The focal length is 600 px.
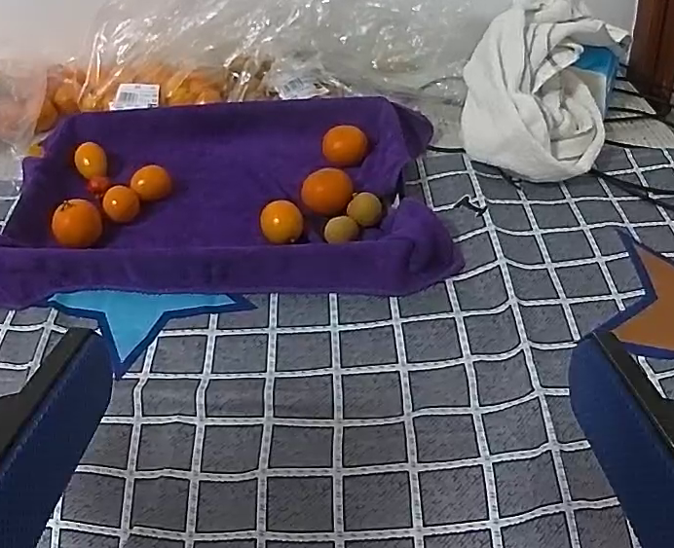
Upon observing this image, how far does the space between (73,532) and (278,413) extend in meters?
0.147

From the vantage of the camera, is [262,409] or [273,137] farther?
[273,137]

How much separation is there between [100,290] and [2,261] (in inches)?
3.23

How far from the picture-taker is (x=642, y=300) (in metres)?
0.401

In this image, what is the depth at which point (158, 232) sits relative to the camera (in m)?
0.477

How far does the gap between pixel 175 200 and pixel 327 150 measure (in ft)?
0.465

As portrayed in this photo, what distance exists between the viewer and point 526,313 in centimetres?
40.0

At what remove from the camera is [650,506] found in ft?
0.272

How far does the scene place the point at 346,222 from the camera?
1.484 feet

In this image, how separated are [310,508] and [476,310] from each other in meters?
0.177

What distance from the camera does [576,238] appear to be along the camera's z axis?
1.484ft

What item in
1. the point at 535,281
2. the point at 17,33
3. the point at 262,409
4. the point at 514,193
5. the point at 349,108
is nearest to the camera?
the point at 262,409

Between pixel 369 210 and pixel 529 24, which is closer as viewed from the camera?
pixel 369 210

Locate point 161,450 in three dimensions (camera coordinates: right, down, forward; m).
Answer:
(-0.106, 0.110, 0.347)

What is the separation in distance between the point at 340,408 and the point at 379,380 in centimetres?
3.2

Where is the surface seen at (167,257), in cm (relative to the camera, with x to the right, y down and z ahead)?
(-12.0, -1.0, 41.6)

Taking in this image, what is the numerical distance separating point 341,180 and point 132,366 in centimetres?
21.4

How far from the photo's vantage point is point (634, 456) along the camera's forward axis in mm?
89

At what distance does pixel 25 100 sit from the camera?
22.53 inches

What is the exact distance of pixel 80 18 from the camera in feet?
2.055

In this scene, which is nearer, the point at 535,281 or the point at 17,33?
the point at 535,281

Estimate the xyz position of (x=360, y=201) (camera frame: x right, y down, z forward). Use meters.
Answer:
(0.018, -0.055, 0.459)

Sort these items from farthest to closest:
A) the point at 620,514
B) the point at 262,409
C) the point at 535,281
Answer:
the point at 535,281 > the point at 262,409 > the point at 620,514
